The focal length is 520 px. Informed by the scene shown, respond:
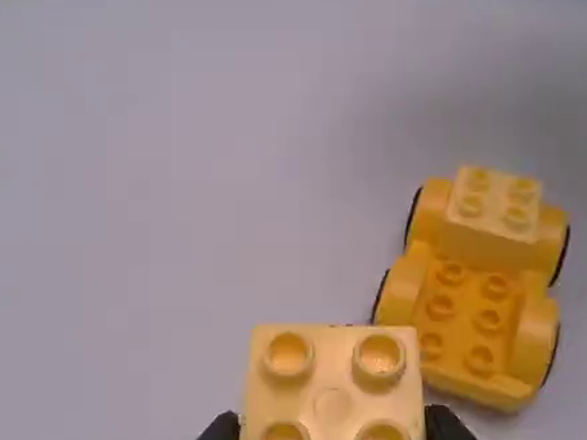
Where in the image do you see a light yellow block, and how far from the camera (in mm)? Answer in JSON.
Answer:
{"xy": [495, 206], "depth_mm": 183}

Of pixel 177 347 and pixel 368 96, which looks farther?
pixel 368 96

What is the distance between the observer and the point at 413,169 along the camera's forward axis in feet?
0.864

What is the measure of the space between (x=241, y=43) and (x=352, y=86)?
9.2cm

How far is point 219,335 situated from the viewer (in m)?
0.195

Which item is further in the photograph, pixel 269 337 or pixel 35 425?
pixel 35 425

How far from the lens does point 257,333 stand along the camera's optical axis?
100 millimetres

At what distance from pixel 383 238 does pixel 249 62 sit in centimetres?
17.4

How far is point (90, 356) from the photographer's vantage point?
7.48 inches

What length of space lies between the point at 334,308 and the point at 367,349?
10.6 cm

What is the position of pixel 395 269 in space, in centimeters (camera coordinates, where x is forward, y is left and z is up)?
(17.4, -3.4, -1.7)

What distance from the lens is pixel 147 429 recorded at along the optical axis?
0.554ft

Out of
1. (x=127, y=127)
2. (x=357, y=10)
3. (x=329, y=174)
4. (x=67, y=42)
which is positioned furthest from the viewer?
(x=357, y=10)

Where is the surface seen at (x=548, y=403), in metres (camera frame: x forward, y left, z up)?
(0.170, -0.088, -0.063)

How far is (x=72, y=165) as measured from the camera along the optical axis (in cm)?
27.1

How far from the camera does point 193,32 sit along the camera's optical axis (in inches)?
14.87

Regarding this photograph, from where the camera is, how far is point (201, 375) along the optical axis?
0.183 meters

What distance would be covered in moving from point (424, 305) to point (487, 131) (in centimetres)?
14.9
